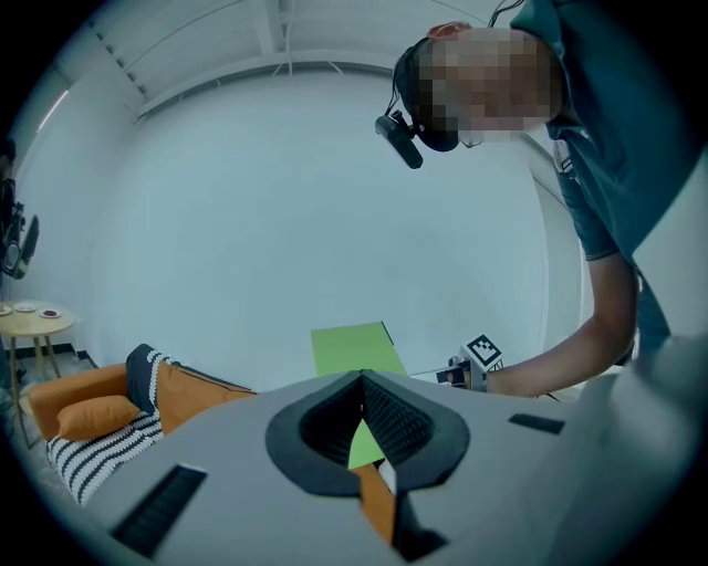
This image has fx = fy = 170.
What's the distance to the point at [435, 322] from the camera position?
About 573 mm

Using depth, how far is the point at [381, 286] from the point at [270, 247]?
About 435 mm

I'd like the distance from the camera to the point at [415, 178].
About 619 mm

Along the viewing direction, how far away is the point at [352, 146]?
About 618 mm

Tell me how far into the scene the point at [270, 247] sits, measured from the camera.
About 580 mm

